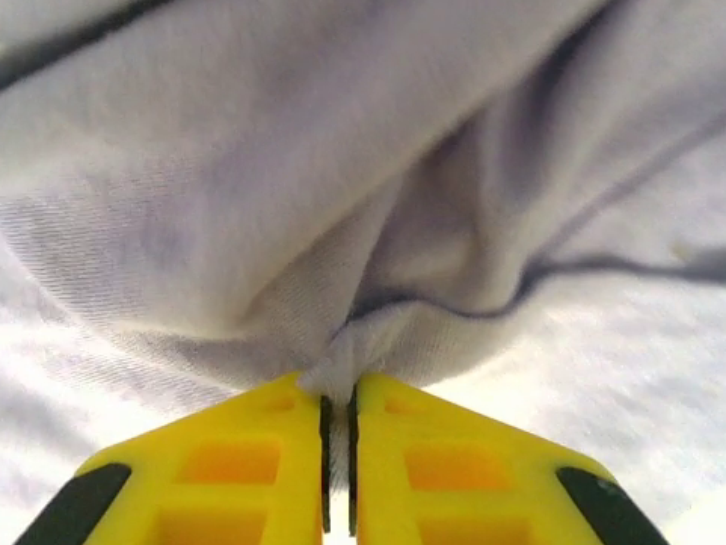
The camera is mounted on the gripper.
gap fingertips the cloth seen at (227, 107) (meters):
0.049
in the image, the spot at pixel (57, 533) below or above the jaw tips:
below
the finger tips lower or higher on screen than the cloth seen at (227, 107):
lower
